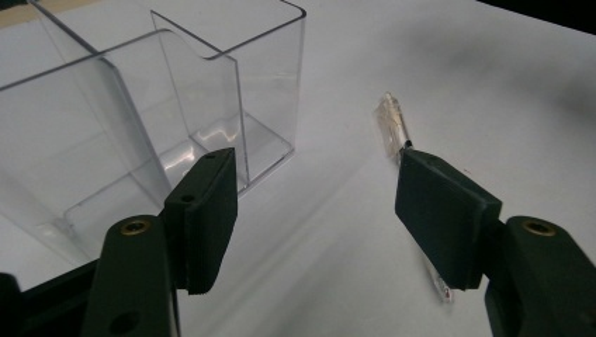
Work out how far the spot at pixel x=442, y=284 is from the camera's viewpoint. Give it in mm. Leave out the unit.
147
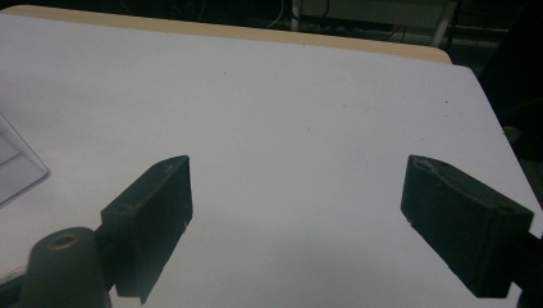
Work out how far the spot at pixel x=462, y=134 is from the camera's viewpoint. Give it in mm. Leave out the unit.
237
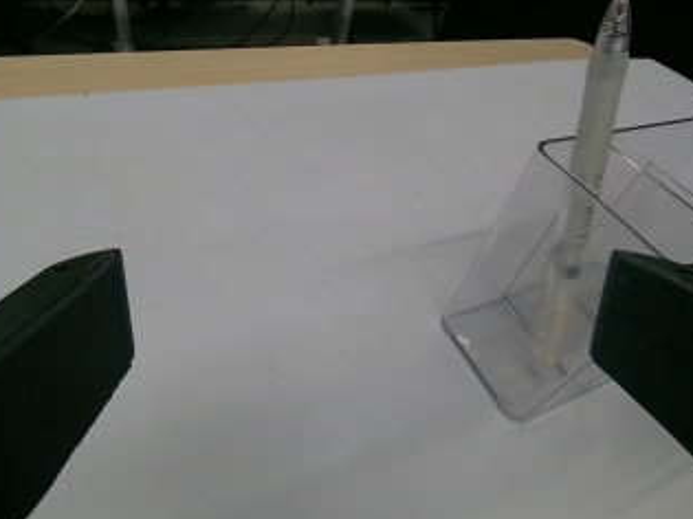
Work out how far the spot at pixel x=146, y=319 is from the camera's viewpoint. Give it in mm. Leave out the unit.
206
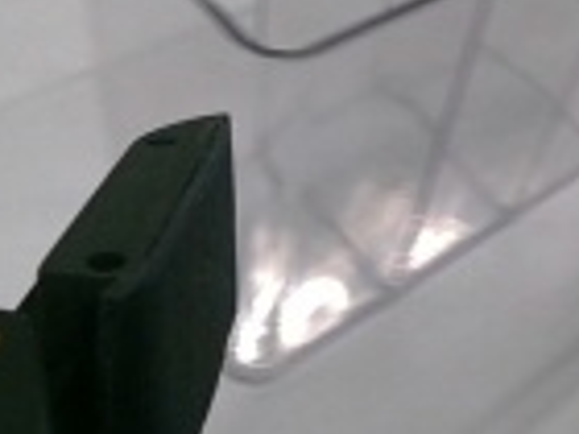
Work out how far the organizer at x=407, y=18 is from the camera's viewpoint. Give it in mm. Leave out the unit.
130
